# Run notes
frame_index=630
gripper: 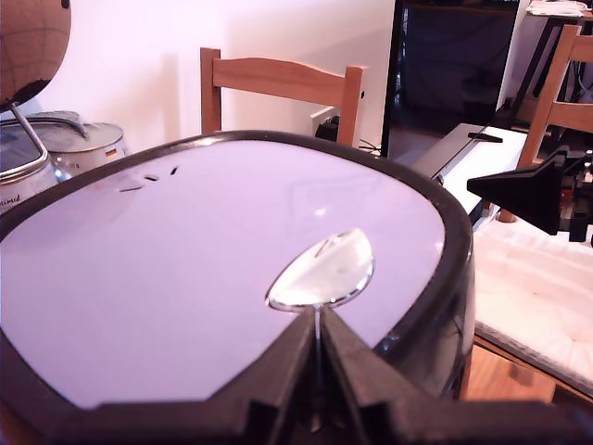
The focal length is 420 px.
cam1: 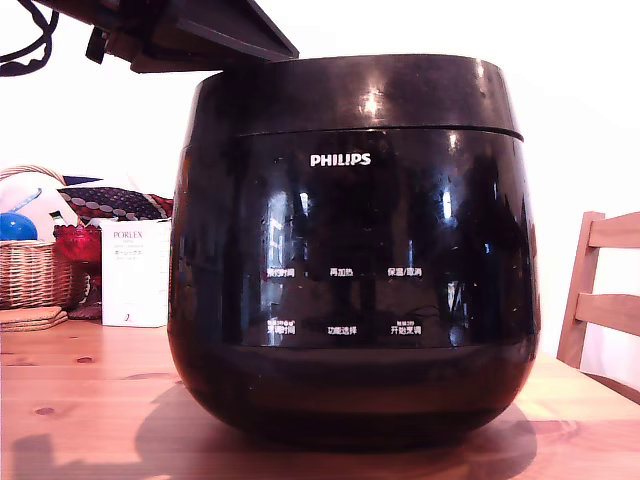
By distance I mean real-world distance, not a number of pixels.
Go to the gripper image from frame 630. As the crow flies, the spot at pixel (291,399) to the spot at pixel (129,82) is 80.8 centimetres.
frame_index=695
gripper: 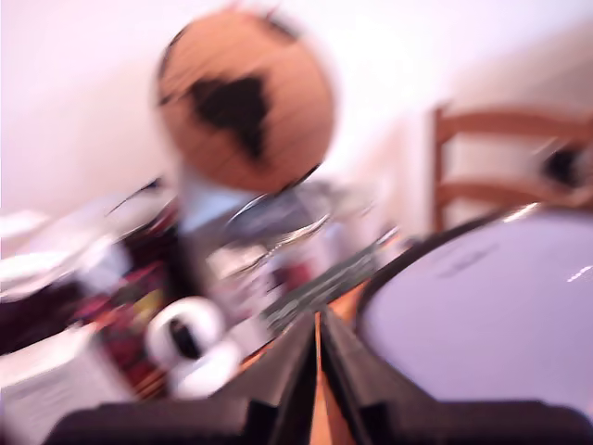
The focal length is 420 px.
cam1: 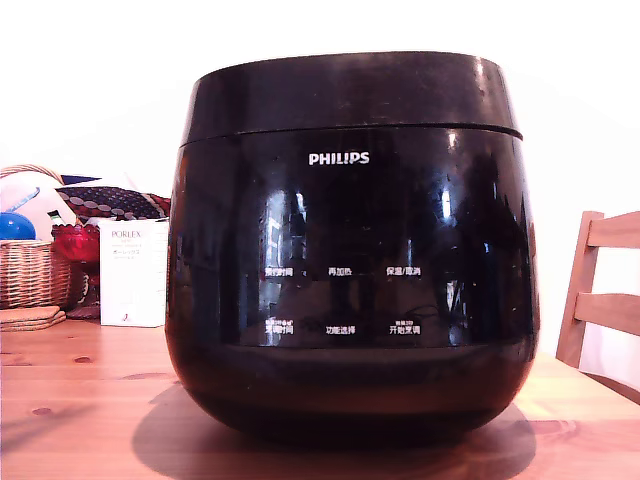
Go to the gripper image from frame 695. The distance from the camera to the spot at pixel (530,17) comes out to 106.6 centimetres.
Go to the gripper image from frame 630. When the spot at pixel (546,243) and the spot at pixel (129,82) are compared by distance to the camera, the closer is the spot at pixel (129,82).
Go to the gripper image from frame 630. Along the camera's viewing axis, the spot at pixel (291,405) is 8.5 centimetres out.
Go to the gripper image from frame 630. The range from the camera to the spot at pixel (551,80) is 91.4 centimetres.
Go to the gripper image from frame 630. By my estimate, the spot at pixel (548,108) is 93.8 centimetres from the camera.
